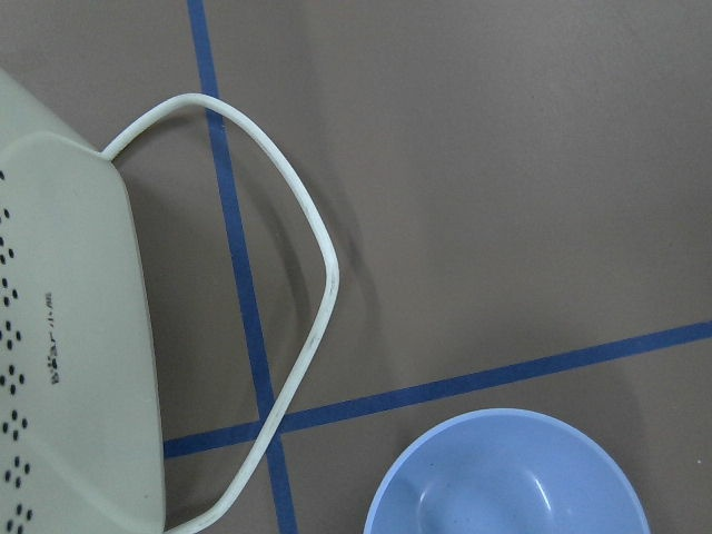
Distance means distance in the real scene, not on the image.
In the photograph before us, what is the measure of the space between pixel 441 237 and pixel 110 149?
21.1 centimetres

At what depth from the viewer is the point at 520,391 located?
1.014 feet

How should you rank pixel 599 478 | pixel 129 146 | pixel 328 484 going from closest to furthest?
pixel 599 478 → pixel 328 484 → pixel 129 146

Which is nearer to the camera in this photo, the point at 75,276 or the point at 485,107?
the point at 75,276

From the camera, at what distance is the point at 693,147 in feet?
1.09

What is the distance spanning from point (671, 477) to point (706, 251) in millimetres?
140

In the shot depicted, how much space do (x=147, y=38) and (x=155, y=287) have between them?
0.16 metres

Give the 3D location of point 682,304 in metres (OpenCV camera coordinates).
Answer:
(0.201, 0.022, 0.318)

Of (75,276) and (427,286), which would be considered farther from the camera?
(427,286)

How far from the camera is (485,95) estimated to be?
1.094 feet

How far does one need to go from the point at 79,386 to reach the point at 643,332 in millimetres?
305

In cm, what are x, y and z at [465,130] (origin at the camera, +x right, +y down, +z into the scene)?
(7.0, -8.8, 33.0)

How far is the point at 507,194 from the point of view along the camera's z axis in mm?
325

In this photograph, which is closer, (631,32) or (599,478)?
(599,478)

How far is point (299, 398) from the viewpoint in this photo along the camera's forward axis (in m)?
0.30

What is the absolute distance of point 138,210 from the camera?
12.47 inches

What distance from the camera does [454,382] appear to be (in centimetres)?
30.9

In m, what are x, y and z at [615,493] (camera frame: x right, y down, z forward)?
(0.131, 0.113, 0.259)

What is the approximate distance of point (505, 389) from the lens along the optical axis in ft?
1.01

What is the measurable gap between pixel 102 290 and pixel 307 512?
0.17 m

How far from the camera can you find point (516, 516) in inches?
11.65

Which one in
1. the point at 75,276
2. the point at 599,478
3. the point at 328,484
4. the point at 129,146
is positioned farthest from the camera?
the point at 129,146

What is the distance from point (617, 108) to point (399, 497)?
0.28 m
